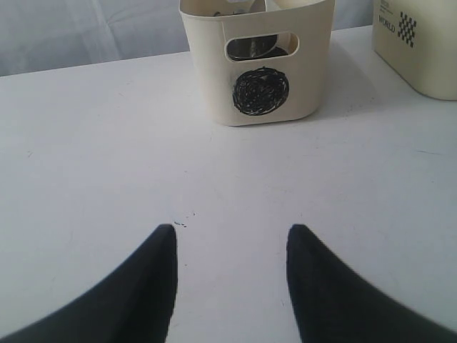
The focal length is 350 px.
Q1. how do i move the hand so it points straight at the circle bin at (x=270, y=88), left/right and up/down
In cm, please. Format: JSON Count right and down as positive.
A1. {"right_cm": 4.8, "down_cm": -0.1}

Q2. What's the approach distance from the fingertips to the circle bin at (x=270, y=88) in cm? Format: JSON
A2. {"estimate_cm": 30.8}

